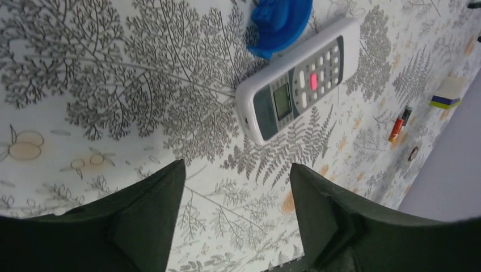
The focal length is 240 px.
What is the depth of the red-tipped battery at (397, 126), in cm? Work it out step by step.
Physical span ≈ 4.4 cm
Edge pixels: (392, 141), (401, 117)
Apparent span = √((401 - 392)² + (141 - 117)²) = 26 px
Depth = focal length · physical span / apparent span = 240 · 4.4 / 26 = 40.6 cm
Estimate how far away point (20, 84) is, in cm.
10.2
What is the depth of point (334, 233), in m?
0.080
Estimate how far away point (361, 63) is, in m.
0.263
